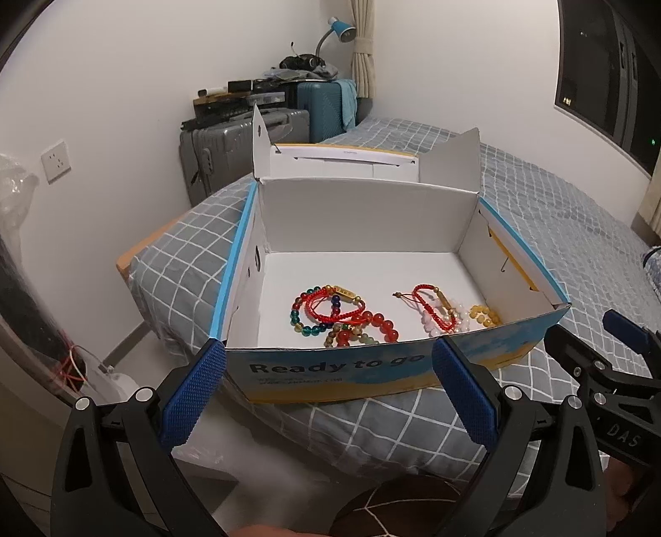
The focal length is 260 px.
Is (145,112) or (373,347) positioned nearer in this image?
(373,347)

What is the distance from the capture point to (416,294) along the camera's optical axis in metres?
0.327

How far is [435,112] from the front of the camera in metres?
1.053

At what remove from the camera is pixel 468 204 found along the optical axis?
0.355m

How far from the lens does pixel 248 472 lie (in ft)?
1.819

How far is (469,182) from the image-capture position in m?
0.368

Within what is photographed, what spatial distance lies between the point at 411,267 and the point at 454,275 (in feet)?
0.244

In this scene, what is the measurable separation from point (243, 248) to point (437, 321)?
0.768ft

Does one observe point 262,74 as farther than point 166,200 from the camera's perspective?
Yes

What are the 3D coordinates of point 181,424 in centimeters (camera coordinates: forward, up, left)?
(6.3, -5.2, 4.9)

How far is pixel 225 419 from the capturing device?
2.219 ft

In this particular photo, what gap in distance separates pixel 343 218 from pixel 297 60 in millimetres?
956

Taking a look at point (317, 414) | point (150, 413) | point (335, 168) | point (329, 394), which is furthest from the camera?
point (335, 168)

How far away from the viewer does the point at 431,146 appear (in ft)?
3.105

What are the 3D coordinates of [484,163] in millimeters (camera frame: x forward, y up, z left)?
(886, 446, -656)

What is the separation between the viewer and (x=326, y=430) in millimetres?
240

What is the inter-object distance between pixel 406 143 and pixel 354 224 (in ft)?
2.632

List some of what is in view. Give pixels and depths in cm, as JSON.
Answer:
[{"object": "open cardboard box", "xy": [330, 369], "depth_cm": 16.8}]
